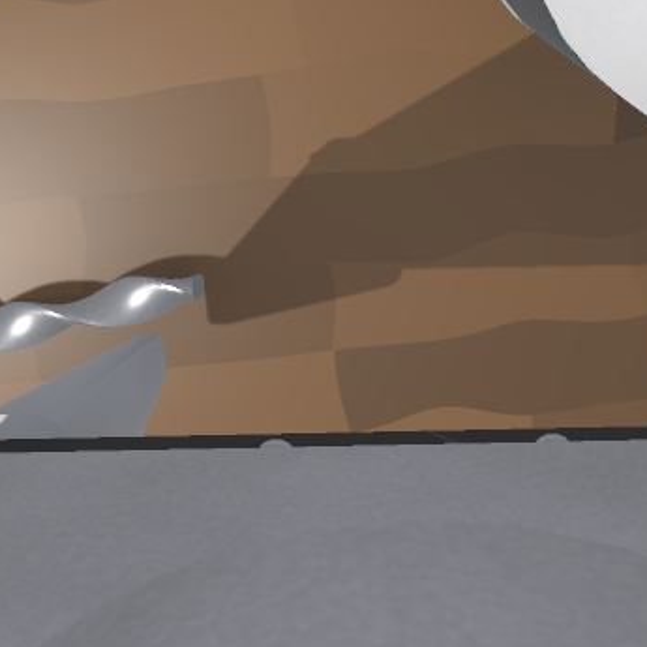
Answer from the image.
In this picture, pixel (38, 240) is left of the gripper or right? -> left
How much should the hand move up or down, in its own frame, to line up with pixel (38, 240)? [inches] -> up 0.7
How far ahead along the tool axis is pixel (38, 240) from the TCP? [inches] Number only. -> 0.6
